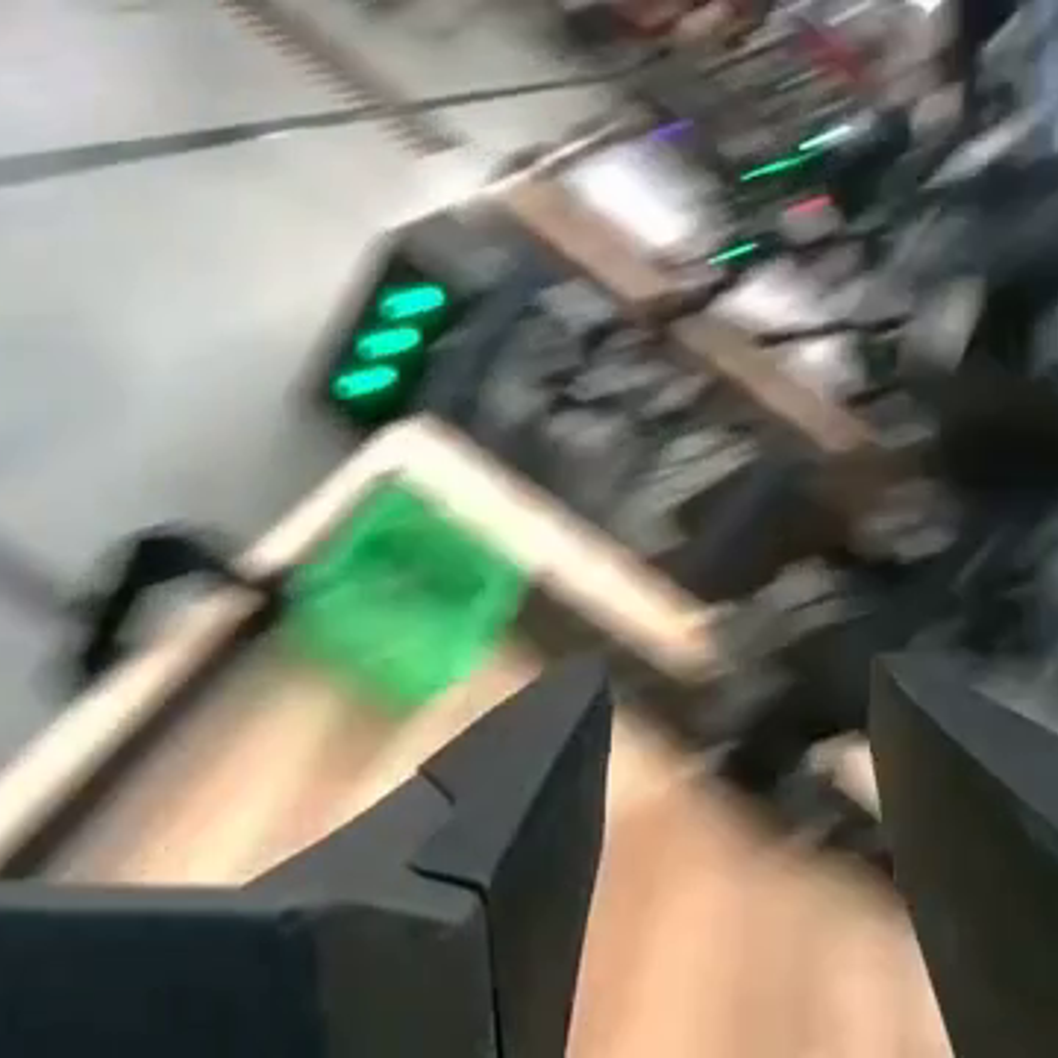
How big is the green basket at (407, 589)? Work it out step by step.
True span ≈ 13.1 cm
Opposite edges: (323, 547), (480, 661)
Apparent span = √((480 − 323)² + (661 − 547)²) = 194 px
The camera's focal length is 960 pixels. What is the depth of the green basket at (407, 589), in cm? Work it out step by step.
Distance from the camera = focal length × true span ÷ apparent span = 960 × 13.1 ÷ 194 = 64.8 cm
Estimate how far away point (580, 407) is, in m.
2.758
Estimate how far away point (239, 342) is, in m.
2.330
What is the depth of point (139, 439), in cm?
187.2
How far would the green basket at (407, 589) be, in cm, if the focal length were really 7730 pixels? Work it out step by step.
Distance from the camera = focal length × true span ÷ apparent span = 7730 × 13.1 ÷ 194 = 522.0 cm
